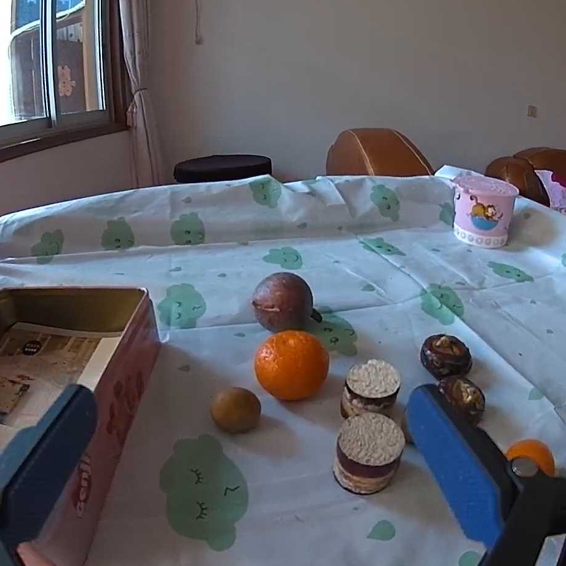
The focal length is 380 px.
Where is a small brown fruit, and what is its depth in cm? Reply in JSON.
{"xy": [235, 407], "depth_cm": 19.7}
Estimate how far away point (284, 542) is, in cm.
13.8
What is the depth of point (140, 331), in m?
0.24
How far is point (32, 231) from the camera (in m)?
0.44
